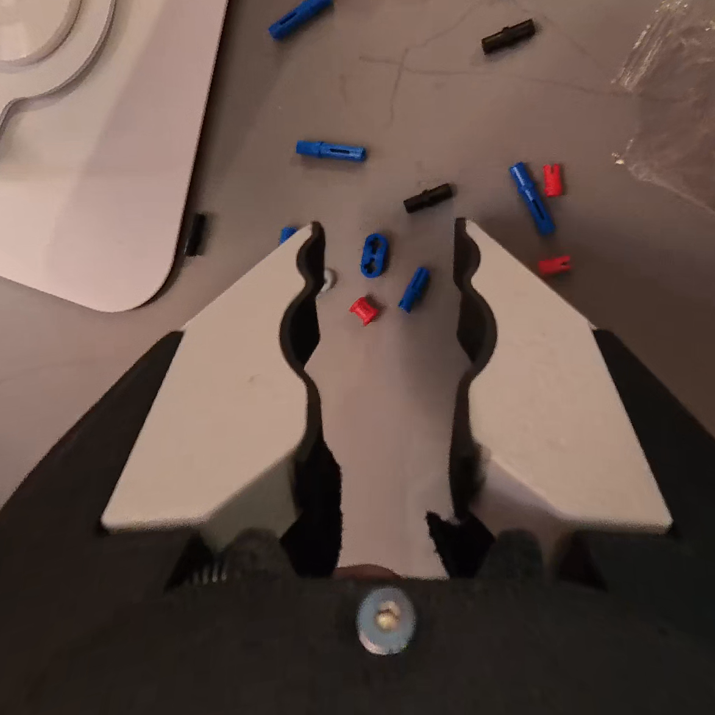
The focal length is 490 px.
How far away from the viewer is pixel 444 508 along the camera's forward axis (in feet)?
0.597

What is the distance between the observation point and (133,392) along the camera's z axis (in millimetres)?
85

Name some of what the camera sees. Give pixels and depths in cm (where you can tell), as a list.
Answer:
- short blue pin [414, 288]: 16.0 cm
- blue connector [373, 255]: 16.3 cm
- small grey bush [328, 277]
- red bush [363, 309]: 16.6 cm

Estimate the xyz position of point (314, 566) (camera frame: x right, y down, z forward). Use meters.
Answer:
(-0.014, 0.074, 0.198)

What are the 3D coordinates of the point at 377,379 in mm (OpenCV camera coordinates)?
(8, 6, 178)

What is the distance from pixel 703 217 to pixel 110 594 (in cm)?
16.5

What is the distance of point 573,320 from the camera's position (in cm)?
9.2

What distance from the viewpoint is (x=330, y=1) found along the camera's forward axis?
14.9cm

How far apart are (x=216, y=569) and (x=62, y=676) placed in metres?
0.021

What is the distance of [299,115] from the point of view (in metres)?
0.163

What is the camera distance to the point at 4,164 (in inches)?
7.82

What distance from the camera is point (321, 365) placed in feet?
0.601

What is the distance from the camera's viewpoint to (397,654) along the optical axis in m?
0.053
